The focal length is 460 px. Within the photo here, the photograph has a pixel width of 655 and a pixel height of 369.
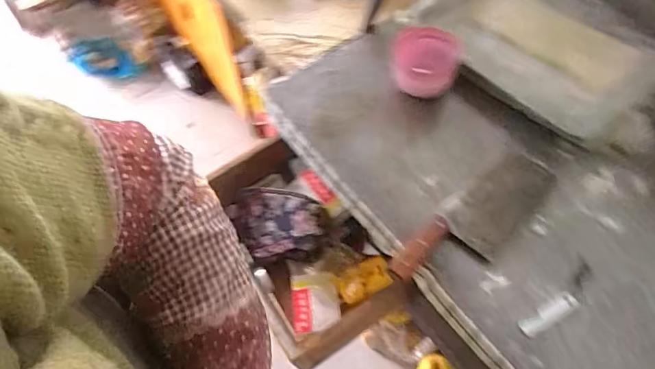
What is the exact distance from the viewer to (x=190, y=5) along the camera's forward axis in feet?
5.595

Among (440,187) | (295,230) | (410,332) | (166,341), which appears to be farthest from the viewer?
(410,332)

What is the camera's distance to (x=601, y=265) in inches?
24.42

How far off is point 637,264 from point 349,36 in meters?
0.612

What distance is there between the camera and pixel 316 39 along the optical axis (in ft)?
2.983

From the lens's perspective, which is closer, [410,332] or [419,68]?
[419,68]

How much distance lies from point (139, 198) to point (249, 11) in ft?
2.628

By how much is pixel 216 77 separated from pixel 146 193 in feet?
5.629

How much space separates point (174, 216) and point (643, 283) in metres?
0.607

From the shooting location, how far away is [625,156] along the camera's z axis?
2.302 feet

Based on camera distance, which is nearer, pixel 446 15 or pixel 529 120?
pixel 529 120

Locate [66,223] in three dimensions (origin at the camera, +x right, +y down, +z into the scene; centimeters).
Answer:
(-13.1, 2.0, 22.8)

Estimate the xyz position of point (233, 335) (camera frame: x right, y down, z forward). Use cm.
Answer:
(-7.0, 11.2, 34.1)

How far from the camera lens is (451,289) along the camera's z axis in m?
0.615

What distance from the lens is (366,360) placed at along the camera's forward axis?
52.14 inches

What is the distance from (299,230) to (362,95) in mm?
259

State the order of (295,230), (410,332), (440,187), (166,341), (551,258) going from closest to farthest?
(166,341), (551,258), (440,187), (295,230), (410,332)

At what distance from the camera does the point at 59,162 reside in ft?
0.775

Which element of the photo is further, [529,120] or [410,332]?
[410,332]

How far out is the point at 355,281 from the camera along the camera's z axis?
2.606ft

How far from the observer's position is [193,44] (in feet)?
6.127

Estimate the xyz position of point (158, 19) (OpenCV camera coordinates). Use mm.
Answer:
(-698, -681, 1888)

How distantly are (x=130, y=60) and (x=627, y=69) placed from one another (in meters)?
1.956
